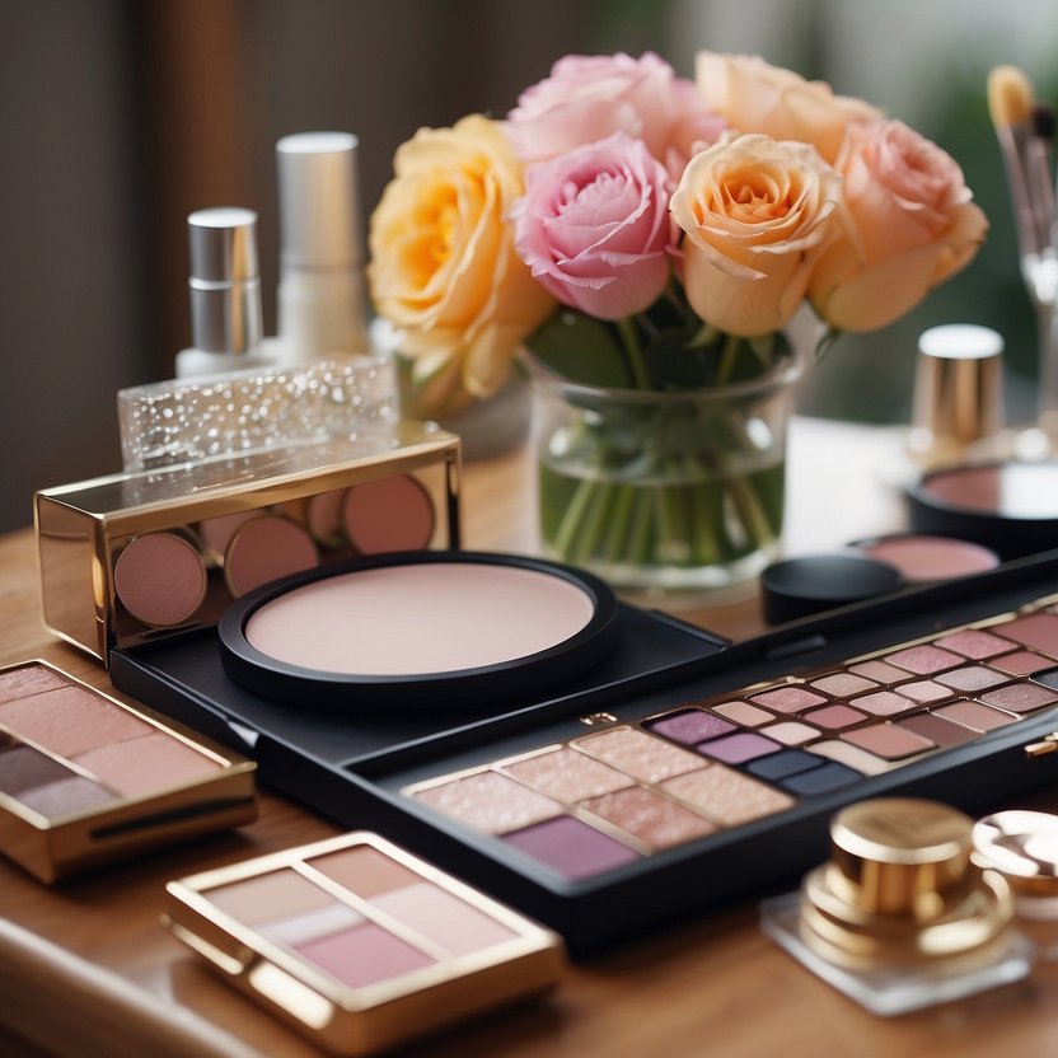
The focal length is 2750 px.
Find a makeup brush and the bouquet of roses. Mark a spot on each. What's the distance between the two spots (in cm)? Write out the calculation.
Makeup brush: at (1014, 150), depth ≈ 81.1 cm
Bouquet of roses: at (660, 256), depth ≈ 67.7 cm
Gap across the image ≈ 10.8 cm
Depth gap = 81.1 - 67.7 = 13.4 cm
Straight-line distance = sqrt(gap across the image^2 + depth gap^2) = sqrt(10.8^2 + 13.4^2) = 17.2 cm
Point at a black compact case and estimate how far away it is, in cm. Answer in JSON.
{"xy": [748, 672], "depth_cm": 64.8}
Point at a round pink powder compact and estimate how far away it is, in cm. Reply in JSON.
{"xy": [417, 632], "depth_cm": 65.9}
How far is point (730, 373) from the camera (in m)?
0.718
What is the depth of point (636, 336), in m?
0.709
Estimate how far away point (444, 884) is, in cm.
55.6
